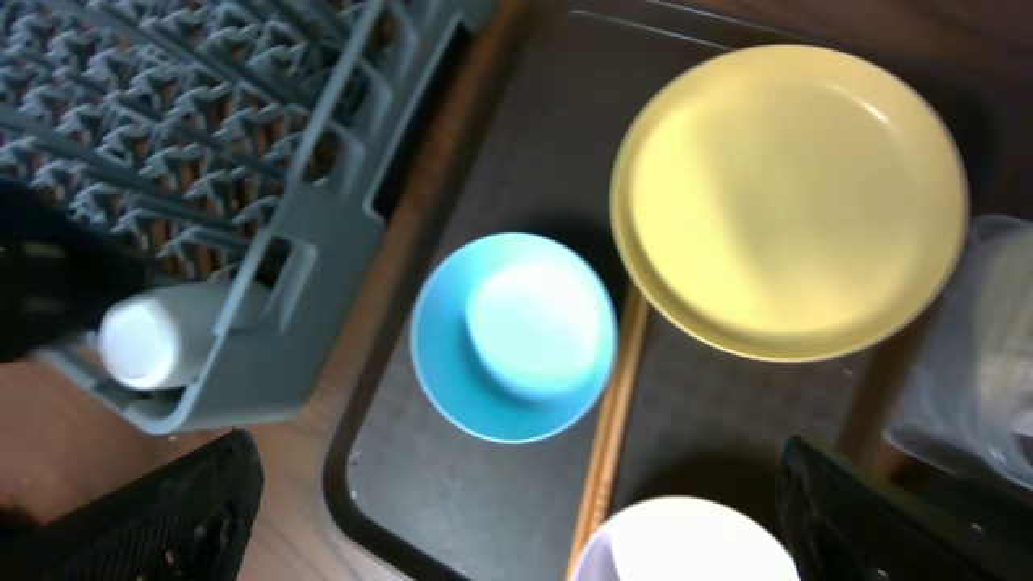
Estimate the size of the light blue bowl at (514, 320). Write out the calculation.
Physical size ~ 12.2 cm
Edges: (440, 411), (586, 265)
Size in pixels = sqrt((586 - 440)**2 + (411 - 265)**2) = 206 px
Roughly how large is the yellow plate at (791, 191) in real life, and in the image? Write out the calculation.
Physical size ~ 18.7 cm
Edges: (788, 45), (788, 360)
Size in pixels = 360 - 45 = 315 px
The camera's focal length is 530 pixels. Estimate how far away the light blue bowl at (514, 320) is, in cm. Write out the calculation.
Depth = focal length * physical size / size in pixels = 530 * 12.2 / 206 = 31.4 cm
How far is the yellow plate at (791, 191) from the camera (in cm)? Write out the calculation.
Depth = focal length * physical size / size in pixels = 530 * 18.7 / 315 = 31.5 cm
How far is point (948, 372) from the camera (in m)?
0.28
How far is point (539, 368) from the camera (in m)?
0.34
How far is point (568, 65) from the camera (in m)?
0.36
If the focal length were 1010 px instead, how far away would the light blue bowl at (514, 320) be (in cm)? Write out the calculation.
Depth = focal length * physical size / size in pixels = 1010 * 12.2 / 206 = 59.8 cm
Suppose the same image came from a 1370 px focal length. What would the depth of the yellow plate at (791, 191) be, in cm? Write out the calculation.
Depth = focal length * physical size / size in pixels = 1370 * 18.7 / 315 = 81.3 cm
